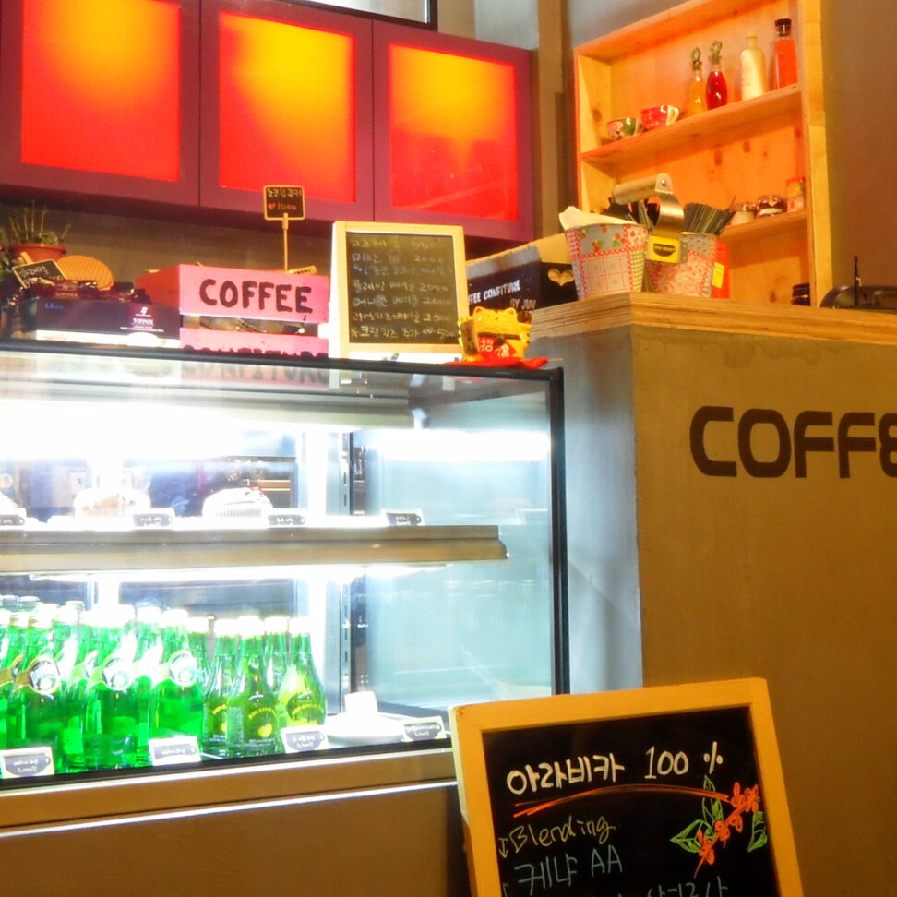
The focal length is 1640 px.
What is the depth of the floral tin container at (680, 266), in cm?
234.8
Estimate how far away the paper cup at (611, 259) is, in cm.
221.8
